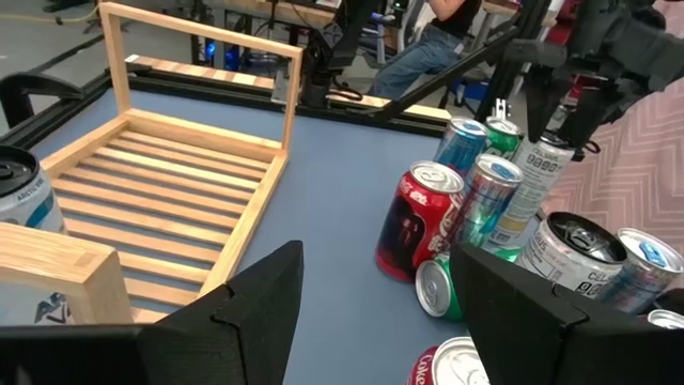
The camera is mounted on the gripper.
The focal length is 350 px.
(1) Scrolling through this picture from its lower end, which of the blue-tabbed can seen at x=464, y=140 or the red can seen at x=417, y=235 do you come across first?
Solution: the red can
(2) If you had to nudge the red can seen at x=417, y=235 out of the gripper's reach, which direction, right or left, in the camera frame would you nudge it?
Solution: right
